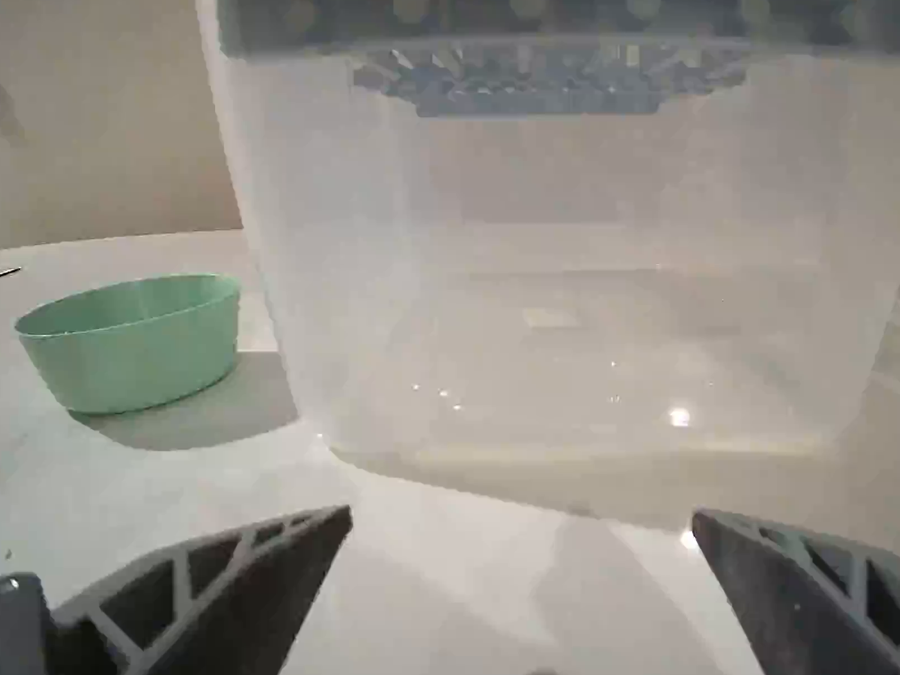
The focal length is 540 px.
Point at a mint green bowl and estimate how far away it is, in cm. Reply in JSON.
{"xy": [131, 341], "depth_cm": 22.8}
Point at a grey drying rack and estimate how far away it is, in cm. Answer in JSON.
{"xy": [563, 12], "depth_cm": 14.4}
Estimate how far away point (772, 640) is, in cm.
8.4
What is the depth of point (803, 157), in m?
0.164
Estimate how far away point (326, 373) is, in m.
0.194
